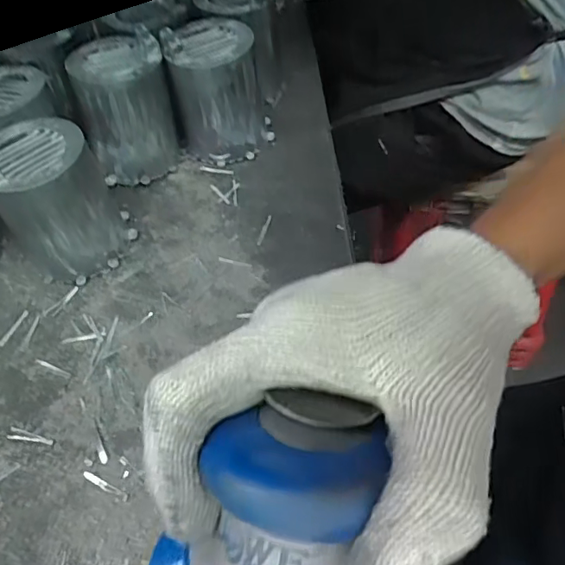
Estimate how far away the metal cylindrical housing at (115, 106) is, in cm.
53.2
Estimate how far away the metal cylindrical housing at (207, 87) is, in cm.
54.3
